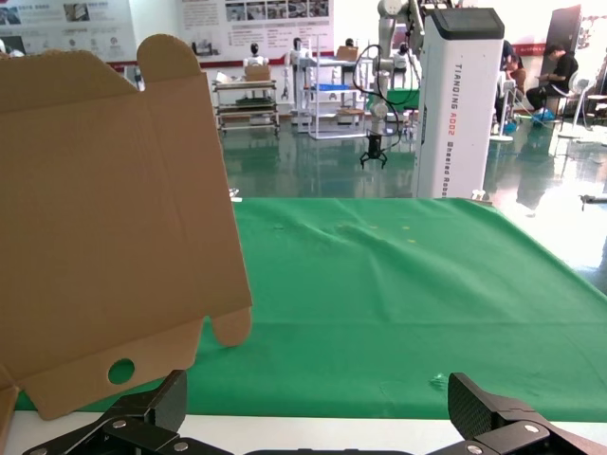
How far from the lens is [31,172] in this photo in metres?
0.262

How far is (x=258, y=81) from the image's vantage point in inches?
174.27

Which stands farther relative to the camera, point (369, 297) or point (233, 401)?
point (369, 297)

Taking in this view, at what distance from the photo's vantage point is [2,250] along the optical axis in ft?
0.882

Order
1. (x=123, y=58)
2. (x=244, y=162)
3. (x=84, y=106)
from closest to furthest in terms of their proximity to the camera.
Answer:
(x=84, y=106) → (x=244, y=162) → (x=123, y=58)

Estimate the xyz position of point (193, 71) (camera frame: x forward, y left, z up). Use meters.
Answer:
(0.280, 0.085, 0.120)

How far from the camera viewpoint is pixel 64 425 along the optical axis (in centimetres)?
28.8

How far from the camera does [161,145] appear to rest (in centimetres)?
29.1

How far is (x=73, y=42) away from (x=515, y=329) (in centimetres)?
605.5

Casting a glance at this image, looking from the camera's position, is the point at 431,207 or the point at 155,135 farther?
the point at 431,207

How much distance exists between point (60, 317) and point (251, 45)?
523.5 cm

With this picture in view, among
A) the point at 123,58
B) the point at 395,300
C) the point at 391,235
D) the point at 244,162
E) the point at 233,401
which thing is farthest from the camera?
the point at 123,58

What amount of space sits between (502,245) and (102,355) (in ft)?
1.958

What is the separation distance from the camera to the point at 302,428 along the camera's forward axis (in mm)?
294

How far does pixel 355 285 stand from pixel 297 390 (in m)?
0.202

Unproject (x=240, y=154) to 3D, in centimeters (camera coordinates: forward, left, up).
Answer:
(393.9, 68.9, 80.2)

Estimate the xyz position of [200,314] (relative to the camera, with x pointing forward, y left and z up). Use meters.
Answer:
(0.355, 0.100, -0.081)

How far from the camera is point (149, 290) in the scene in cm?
32.6

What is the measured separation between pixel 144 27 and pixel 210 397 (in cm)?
562.7

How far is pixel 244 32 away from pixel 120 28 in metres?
1.579

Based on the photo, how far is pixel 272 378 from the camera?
1.119ft

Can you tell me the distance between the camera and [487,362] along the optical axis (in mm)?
364
